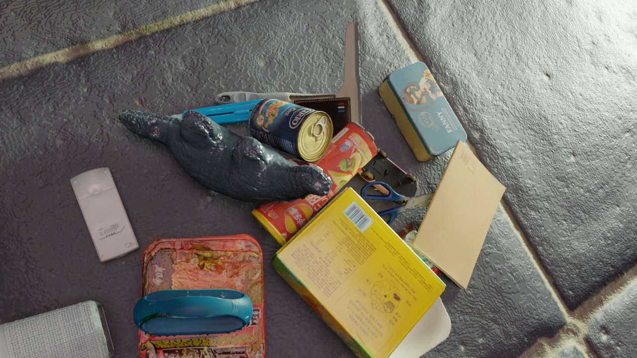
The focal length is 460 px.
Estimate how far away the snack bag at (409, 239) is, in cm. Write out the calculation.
Opposite edges: (407, 224), (439, 276)
Physical size across the line of sight ~ 10.2 cm
Size in pixels = sqrt((439 - 407)**2 + (276 - 224)**2) = 61 px
Distance from the camera = focal length * physical size / size in pixels = 460 * 10.2 / 61 = 76.9 cm
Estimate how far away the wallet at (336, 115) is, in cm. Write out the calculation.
Opposite edges: (293, 102), (350, 102)
Physical size across the line of sight ~ 9.4 cm
Size in pixels = 350 - 293 = 57 px
Distance from the camera = focal length * physical size / size in pixels = 460 * 9.4 / 57 = 75.9 cm
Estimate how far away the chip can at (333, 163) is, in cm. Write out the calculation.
Opposite edges: (265, 229), (368, 132)
Physical size across the line of sight ~ 22.1 cm
Size in pixels = sqrt((368 - 265)**2 + (229 - 132)**2) = 141 px
Distance from the camera = focal length * physical size / size in pixels = 460 * 22.1 / 141 = 72.1 cm
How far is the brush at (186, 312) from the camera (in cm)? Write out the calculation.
Opposite edges: (133, 314), (253, 311)
Physical size across the line of sight ~ 14.7 cm
Size in pixels = sqrt((253 - 133)**2 + (314 - 311)**2) = 120 px
Distance from the camera = focal length * physical size / size in pixels = 460 * 14.7 / 120 = 56.4 cm
